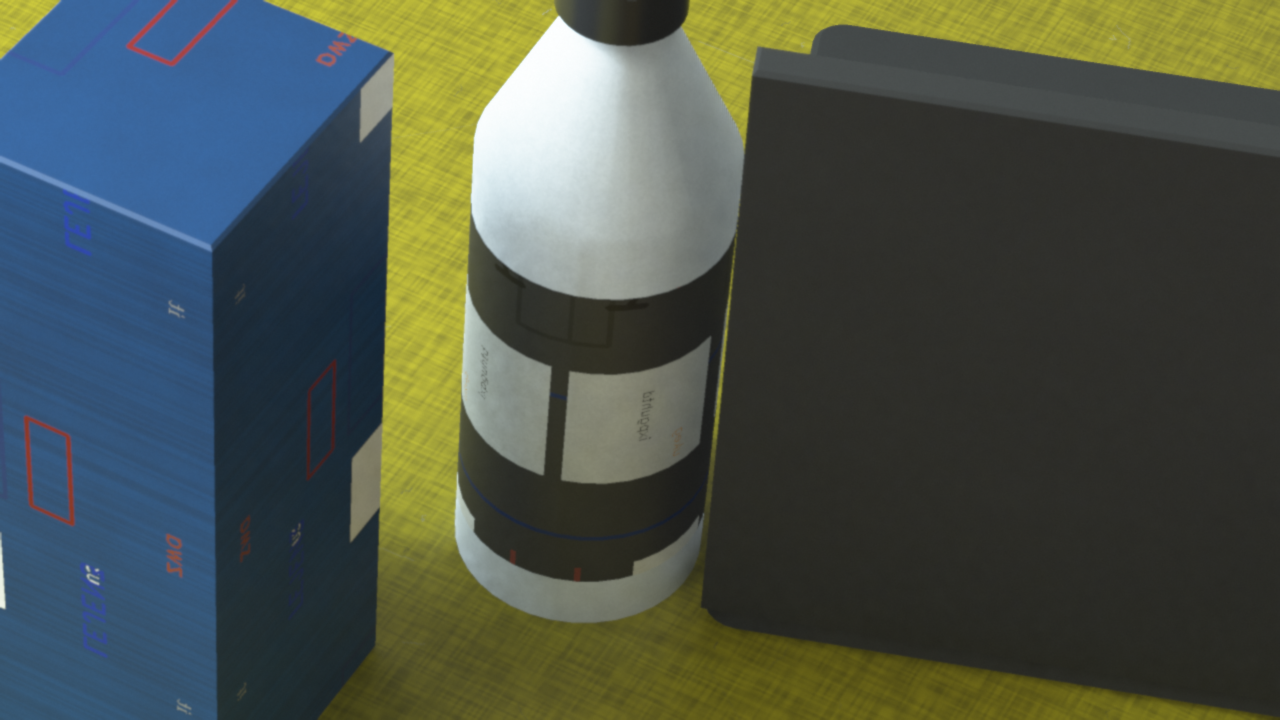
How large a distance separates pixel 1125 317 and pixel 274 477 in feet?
0.61

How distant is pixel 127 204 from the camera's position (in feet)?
2.66

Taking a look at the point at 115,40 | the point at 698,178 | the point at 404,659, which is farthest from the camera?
the point at 404,659

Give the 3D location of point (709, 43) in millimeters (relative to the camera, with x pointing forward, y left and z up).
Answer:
(1152, -20, 90)

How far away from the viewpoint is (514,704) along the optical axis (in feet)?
3.19

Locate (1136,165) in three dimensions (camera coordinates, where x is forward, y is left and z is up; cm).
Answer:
(82.4, -10.1, 4.0)

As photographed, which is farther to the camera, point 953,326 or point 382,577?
point 382,577

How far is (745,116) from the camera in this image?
1.13m

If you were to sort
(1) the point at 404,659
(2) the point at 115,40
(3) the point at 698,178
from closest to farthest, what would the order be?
1. (2) the point at 115,40
2. (3) the point at 698,178
3. (1) the point at 404,659

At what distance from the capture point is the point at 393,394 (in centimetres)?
104.4

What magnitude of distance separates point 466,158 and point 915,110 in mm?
306

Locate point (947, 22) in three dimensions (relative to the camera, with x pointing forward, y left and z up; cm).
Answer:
(116.5, -8.9, 9.7)

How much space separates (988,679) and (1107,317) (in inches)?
5.91

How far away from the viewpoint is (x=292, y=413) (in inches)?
34.43

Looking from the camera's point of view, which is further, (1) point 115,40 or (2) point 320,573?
(2) point 320,573

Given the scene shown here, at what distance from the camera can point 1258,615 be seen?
37.37 inches

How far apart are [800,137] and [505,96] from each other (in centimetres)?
10.2

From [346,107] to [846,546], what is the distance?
187 millimetres

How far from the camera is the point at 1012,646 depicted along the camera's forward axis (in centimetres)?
97.8

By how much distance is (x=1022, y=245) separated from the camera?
852mm

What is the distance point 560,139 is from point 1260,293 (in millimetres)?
159

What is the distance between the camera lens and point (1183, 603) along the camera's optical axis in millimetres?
950
